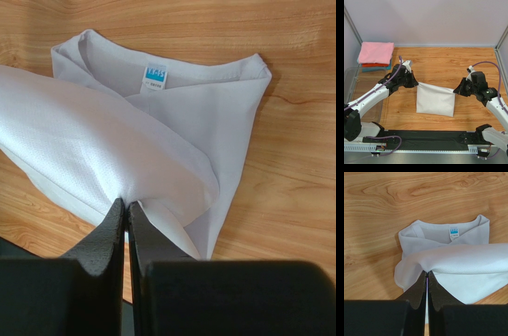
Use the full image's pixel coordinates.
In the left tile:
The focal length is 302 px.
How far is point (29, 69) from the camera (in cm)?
38.2
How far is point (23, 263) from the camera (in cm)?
3.4
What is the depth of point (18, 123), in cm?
18.7
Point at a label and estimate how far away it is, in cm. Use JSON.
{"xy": [155, 75], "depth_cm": 28.7}
